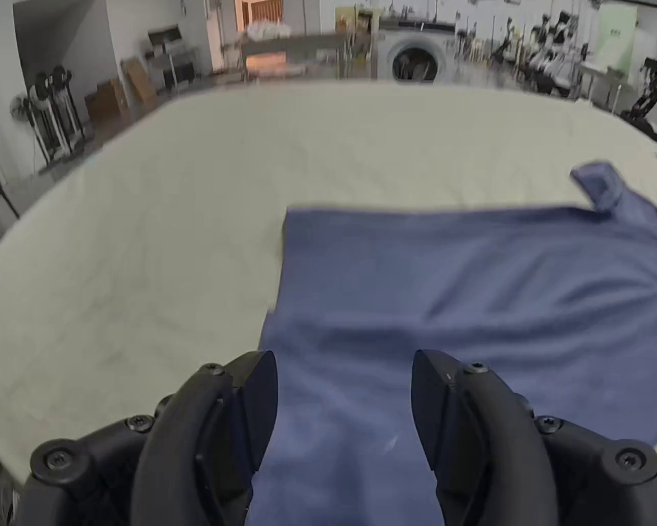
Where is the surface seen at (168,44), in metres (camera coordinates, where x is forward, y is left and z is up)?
(3.838, 3.141, 3.992)

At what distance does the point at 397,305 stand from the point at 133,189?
45.2cm

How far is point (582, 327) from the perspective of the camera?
0.661ft

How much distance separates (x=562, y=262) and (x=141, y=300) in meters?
0.452

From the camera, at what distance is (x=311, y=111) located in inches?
24.61

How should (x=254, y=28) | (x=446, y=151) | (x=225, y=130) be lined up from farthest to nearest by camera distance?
(x=254, y=28) → (x=225, y=130) → (x=446, y=151)

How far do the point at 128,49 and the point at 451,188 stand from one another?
5982mm

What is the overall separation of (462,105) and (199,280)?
0.770 metres

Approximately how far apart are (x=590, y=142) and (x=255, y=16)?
7491 millimetres

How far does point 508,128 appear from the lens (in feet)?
1.764

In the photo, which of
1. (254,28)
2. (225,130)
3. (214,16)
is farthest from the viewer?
(214,16)

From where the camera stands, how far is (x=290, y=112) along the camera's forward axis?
2.089ft

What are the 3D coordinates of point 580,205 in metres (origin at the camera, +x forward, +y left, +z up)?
(0.321, -0.382, 0.074)

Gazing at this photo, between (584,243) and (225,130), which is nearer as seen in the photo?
(584,243)

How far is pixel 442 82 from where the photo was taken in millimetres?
1752

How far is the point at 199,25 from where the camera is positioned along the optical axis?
426.7 centimetres

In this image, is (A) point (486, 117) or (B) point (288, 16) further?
(B) point (288, 16)

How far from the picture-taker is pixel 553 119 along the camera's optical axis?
2.003ft

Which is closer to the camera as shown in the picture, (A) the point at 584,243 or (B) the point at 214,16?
(A) the point at 584,243

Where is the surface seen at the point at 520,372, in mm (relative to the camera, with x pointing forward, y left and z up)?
(192, -153, -94)

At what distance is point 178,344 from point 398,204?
11.35 inches

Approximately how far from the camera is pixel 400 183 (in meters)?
0.383

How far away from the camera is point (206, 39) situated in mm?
4496
